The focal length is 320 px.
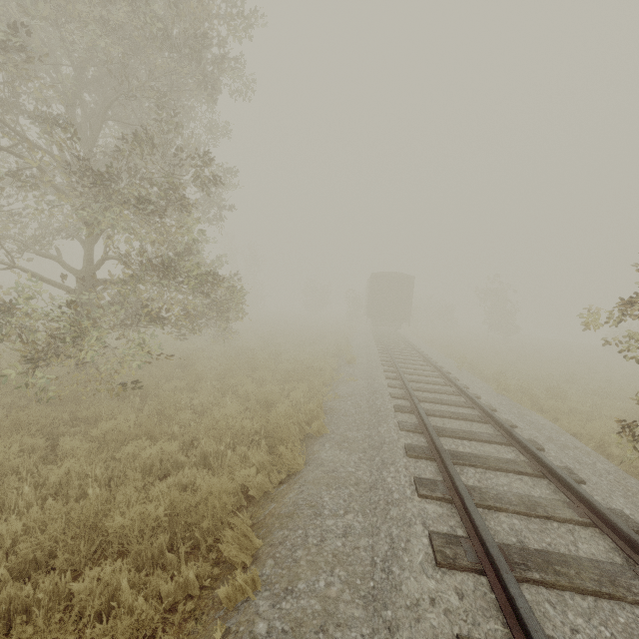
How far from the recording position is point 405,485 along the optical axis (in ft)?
13.6

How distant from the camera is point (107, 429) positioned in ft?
17.3

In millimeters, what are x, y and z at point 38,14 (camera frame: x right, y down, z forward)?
(-5673, -6157, 6449)

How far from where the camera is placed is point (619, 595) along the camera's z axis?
2688mm

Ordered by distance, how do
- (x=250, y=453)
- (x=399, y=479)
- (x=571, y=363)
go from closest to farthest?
1. (x=399, y=479)
2. (x=250, y=453)
3. (x=571, y=363)

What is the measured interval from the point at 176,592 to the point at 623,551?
4.43 m

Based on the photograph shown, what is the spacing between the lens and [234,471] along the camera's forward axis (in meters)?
4.76

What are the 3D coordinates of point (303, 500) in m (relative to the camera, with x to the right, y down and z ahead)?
(-0.20, 2.23, 3.94)

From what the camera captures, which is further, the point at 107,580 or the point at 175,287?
the point at 175,287

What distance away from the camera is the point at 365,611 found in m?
2.56

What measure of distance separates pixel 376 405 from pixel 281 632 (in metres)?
5.39

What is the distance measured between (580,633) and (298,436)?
443cm

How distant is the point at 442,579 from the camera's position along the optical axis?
2.75m

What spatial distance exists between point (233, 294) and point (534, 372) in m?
13.9

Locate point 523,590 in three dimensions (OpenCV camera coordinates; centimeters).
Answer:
(173, 230, 271)

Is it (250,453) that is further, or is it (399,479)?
(250,453)

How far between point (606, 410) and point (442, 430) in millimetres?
6959

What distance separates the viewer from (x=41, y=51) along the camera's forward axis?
26.3 ft

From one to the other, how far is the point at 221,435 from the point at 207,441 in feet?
0.82

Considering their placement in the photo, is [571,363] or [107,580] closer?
[107,580]

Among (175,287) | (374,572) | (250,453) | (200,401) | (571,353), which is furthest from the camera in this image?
(571,353)

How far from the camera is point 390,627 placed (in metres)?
2.38

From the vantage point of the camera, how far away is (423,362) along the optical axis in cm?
1371
